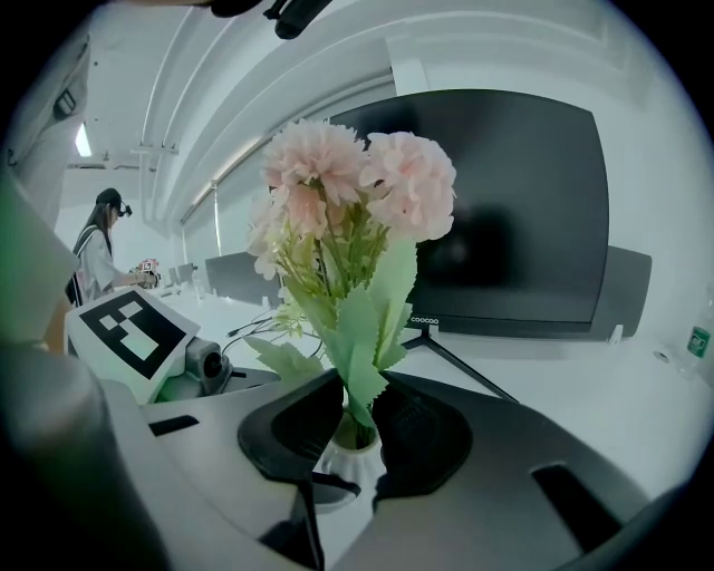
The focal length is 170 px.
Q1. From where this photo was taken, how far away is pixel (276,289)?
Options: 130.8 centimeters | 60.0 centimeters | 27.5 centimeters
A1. 60.0 centimeters

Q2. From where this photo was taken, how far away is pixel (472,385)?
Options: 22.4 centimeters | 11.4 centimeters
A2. 22.4 centimeters

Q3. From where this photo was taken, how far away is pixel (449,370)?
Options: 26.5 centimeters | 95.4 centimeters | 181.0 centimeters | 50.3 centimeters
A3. 26.5 centimeters

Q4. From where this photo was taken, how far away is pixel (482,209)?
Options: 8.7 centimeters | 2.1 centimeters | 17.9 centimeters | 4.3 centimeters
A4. 17.9 centimeters

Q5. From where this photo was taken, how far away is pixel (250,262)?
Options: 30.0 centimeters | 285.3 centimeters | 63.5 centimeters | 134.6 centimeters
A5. 63.5 centimeters

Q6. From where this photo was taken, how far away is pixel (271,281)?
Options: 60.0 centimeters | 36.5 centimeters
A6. 60.0 centimeters

